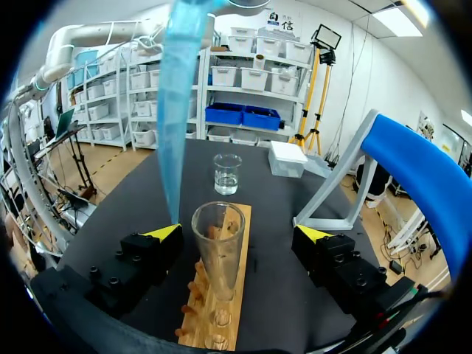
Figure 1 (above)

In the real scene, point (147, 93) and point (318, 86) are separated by 8.7 ft, point to point.
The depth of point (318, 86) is 5.8 ft.
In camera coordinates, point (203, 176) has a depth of 1.4 ft.
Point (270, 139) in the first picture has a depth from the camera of 7.2 ft.
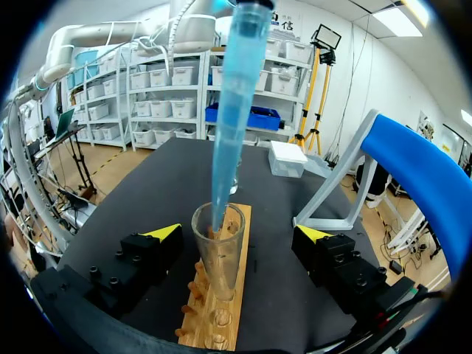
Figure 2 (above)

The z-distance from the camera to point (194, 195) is 1.2 ft.
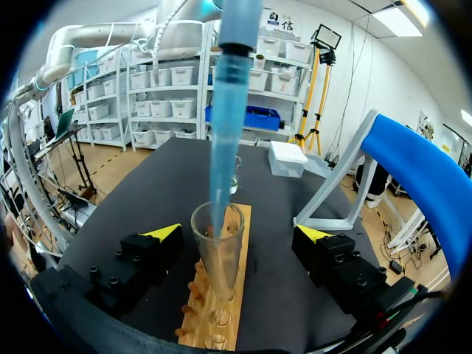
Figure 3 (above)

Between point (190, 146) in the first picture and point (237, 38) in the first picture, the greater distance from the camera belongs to point (237, 38) in the first picture.
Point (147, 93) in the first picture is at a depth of 6.6 ft.
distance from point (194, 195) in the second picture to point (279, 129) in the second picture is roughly 5.3 ft
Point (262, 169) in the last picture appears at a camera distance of 1.6 ft.
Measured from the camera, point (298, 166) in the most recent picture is 1.5 ft away.
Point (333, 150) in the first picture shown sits 7.4 ft from the camera.
